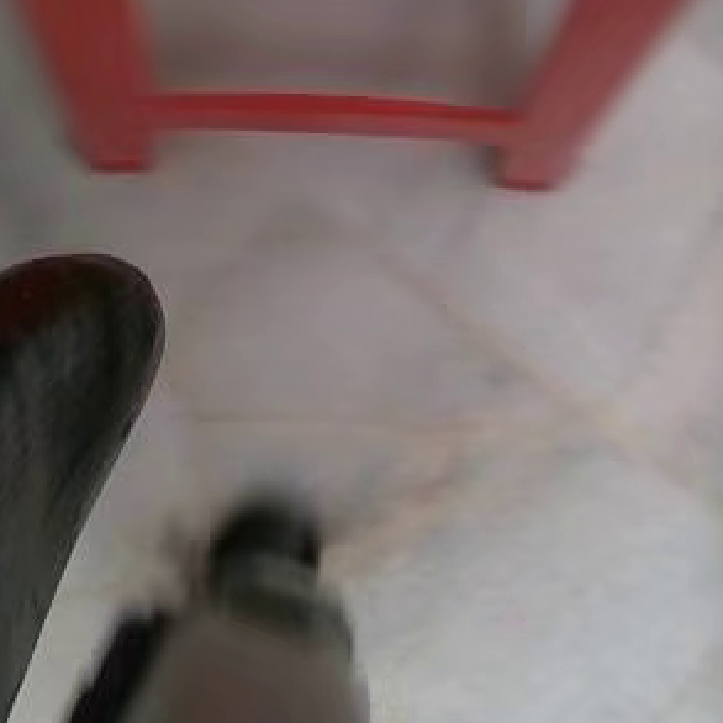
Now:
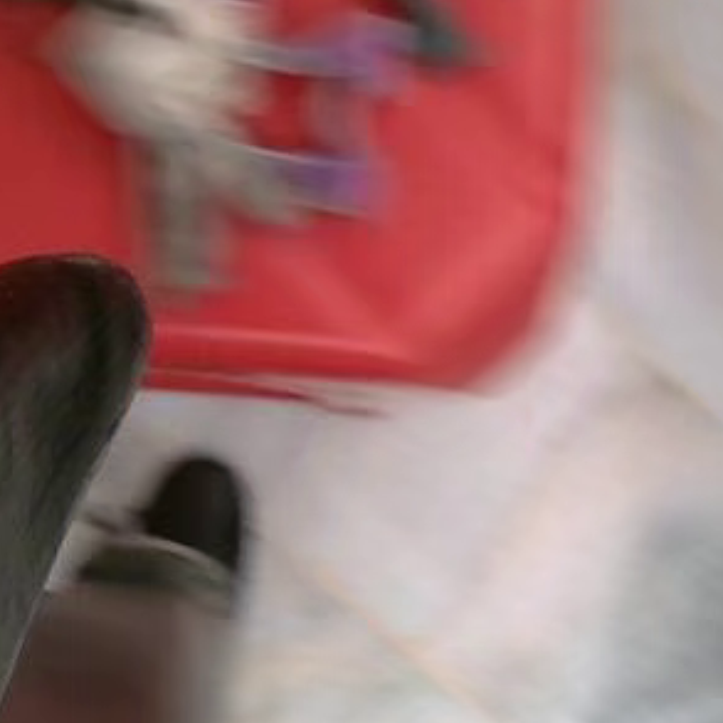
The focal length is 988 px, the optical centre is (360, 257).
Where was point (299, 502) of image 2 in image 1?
[473, 274]
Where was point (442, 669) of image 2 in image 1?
[621, 434]
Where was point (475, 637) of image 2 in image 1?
[651, 402]
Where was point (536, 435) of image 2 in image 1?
[700, 204]
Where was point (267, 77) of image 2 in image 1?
out of view
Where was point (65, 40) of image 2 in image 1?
out of view
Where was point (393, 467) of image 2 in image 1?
[562, 238]
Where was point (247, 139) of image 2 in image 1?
out of view
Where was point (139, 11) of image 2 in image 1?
out of view
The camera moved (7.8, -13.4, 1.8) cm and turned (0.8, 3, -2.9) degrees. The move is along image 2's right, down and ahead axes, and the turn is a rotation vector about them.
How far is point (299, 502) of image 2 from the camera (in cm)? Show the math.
Same point in image 1: (473, 274)
Lens distortion: small
Without the rotation = (473, 274) rotated by (-0.8, -3, 2.9) degrees = (420, 292)
Shift in y = 292 − 502 = -210 px
Pixels from centre = 292 − 257 = 35 px
Depth = (focal length × move down − pixels from centre × move ahead) / shift = (988 × (-13.4) − 35 × 1.8) / (-210) = (-13239.2 − 63) / (-210) = -13302.2 / (-210) = 63.3 cm
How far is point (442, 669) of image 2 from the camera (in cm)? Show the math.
Same point in image 1: (621, 434)
Lens distortion: small
Without the rotation = (621, 434) rotated by (-0.8, -3, 2.9) degrees = (558, 458)
Shift in y = 458 − 669 = -211 px
Pixels from centre = 458 − 257 = 201 px
Depth = (focal length × move down − pixels from centre × move ahead) / shift = (988 × (-13.4) − 201 × 1.8) / (-211) = (-13239.2 − 361.8) / (-211) = -13601 / (-211) = 64.5 cm
